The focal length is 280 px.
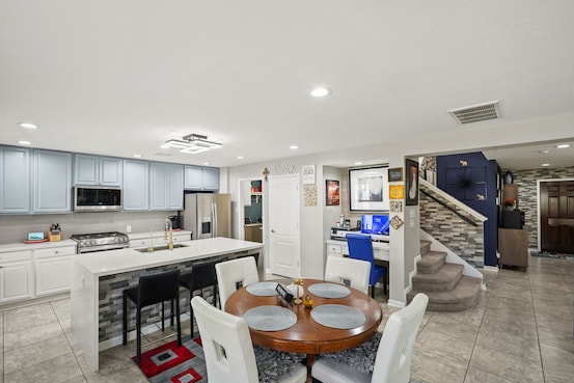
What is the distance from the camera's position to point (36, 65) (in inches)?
65.5

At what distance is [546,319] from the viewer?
362 centimetres

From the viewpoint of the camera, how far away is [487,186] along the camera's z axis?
617 cm

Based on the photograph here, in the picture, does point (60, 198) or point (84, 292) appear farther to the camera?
point (60, 198)

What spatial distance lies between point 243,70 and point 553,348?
391 centimetres

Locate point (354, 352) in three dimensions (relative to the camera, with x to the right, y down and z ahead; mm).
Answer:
(447, 1082, 1910)

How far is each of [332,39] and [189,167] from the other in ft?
16.9

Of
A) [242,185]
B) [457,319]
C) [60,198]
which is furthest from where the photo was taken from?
[242,185]

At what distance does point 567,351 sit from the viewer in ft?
9.42

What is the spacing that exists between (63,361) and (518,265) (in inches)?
301

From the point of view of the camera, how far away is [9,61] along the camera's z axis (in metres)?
1.60

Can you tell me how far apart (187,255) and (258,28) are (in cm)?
245

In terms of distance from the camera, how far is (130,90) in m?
2.07

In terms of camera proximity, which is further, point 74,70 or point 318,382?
point 318,382

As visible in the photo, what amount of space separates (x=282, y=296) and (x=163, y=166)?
4.46 m

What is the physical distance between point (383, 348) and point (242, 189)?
5101 millimetres

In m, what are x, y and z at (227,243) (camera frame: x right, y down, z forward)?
(-0.84, 0.73, 3.92)

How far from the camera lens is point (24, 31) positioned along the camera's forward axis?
133cm

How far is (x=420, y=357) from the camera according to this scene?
2723 millimetres

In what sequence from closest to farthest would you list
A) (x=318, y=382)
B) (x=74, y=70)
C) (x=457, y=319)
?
(x=74, y=70), (x=318, y=382), (x=457, y=319)

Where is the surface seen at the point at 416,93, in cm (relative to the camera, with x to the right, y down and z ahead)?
(99, -75, 225)

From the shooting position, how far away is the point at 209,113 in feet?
8.69

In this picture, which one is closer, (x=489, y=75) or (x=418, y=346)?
(x=489, y=75)
